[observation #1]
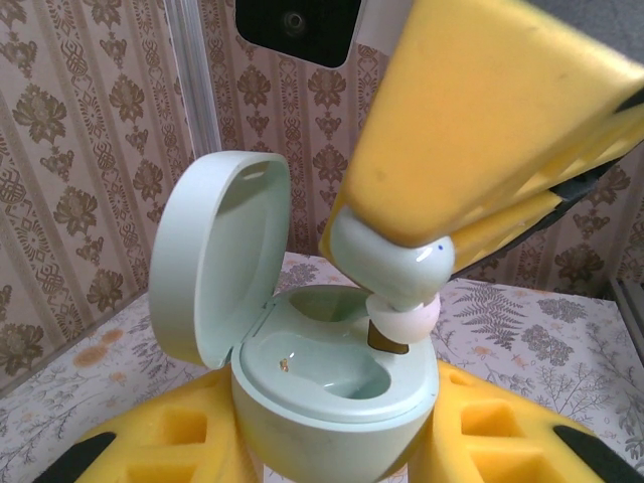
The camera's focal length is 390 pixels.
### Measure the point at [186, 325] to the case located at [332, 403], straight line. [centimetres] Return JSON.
{"answer_cm": 2.9}

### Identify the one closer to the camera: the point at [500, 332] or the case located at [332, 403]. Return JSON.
{"answer": "case located at [332, 403]"}

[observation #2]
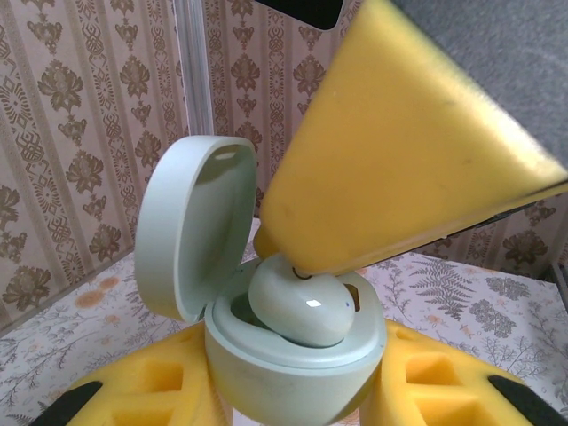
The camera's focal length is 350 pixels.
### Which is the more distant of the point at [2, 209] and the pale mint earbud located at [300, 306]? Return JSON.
{"answer": "point at [2, 209]"}

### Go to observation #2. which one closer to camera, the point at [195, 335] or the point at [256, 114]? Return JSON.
{"answer": "point at [195, 335]"}

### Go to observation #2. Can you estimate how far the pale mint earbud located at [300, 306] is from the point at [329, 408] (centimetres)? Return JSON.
{"answer_cm": 1.9}

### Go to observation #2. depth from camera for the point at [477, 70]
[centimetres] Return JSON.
{"answer_cm": 4.3}

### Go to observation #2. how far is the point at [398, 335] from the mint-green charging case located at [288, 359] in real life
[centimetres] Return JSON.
{"answer_cm": 3.2}

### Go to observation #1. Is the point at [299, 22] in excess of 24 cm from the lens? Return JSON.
{"answer": false}

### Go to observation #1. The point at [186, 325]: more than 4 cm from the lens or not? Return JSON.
{"answer": true}

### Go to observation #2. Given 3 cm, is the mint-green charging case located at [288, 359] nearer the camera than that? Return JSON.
{"answer": false}

